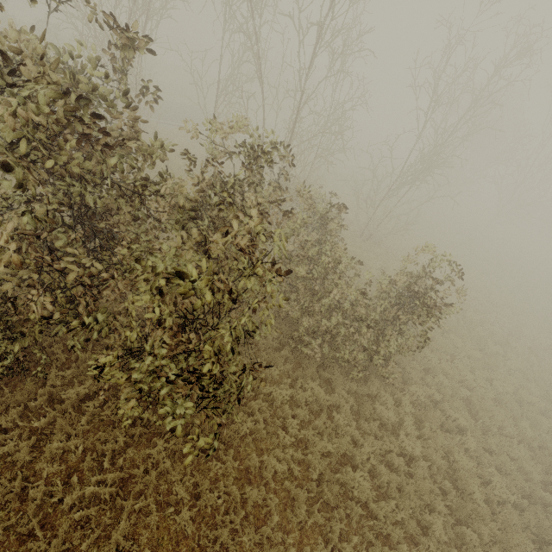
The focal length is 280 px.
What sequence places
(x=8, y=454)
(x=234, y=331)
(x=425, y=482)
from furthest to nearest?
(x=425, y=482), (x=8, y=454), (x=234, y=331)

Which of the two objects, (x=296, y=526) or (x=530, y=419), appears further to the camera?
(x=530, y=419)

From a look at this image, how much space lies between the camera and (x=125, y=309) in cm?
591

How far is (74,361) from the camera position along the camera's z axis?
725 cm

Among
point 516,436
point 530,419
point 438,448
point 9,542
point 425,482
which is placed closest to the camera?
point 9,542

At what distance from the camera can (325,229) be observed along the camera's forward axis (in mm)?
9008

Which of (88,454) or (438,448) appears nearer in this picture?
(88,454)

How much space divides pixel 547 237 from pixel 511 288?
2999 centimetres

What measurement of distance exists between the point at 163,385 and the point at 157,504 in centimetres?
416

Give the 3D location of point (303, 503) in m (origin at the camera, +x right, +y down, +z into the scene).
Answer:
(0.63, 5.27, 6.40)

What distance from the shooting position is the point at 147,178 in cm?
515

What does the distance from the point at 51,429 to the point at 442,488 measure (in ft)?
33.9

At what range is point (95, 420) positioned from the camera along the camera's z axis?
21.1 ft

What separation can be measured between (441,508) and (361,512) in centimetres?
235

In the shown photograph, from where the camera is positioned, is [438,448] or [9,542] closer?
[9,542]

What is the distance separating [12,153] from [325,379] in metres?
9.23

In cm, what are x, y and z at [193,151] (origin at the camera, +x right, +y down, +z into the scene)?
(-609, -922, 2042)

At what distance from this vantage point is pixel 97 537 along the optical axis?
5.13 metres

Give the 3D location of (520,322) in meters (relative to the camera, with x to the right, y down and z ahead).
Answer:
(14.74, 2.78, 16.64)

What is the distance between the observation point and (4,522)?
4.91m

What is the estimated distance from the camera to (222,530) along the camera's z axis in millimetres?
5426

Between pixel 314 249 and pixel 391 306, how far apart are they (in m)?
2.95

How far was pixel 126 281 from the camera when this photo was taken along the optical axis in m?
5.56
